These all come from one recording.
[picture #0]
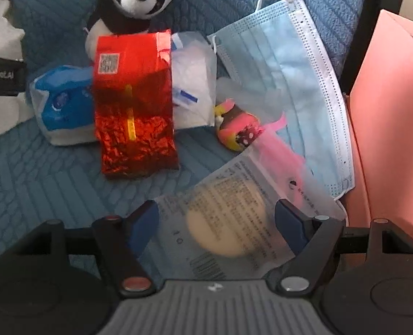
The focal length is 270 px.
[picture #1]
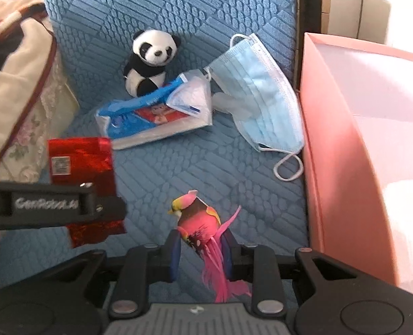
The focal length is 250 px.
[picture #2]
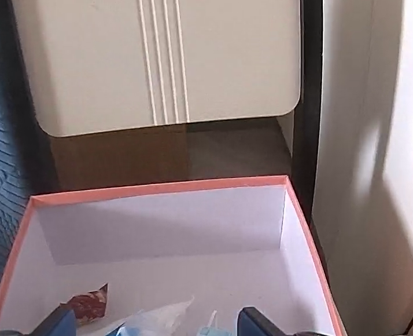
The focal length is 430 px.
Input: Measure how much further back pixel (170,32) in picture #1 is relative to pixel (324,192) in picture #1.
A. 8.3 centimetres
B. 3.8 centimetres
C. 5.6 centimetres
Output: A. 8.3 centimetres
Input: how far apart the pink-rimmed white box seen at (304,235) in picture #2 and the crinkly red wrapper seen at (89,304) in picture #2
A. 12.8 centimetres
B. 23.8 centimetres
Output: B. 23.8 centimetres
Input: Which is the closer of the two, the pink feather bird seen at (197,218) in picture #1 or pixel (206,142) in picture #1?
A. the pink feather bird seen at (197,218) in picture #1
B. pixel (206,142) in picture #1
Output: A. the pink feather bird seen at (197,218) in picture #1
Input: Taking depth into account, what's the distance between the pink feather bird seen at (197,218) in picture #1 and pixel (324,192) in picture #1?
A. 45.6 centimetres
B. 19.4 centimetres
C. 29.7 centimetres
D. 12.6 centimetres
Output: D. 12.6 centimetres
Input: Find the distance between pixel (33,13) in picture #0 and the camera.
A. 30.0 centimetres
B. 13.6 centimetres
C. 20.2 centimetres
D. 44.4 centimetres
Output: C. 20.2 centimetres
